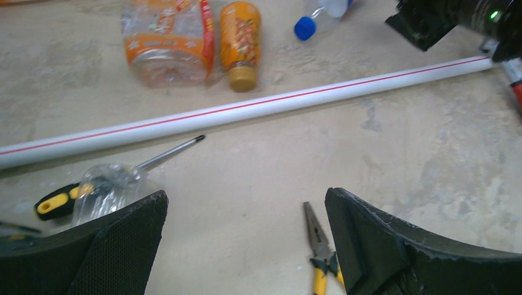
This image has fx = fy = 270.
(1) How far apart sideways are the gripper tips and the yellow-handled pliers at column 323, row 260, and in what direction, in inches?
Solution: Right by 3.0 inches
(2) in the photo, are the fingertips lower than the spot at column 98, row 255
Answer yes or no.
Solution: No
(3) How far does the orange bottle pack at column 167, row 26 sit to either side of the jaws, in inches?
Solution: Left by 4.7 inches
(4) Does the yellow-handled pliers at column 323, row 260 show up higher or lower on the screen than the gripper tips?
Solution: Lower
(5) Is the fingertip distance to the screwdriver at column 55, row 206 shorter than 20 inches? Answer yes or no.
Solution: Yes
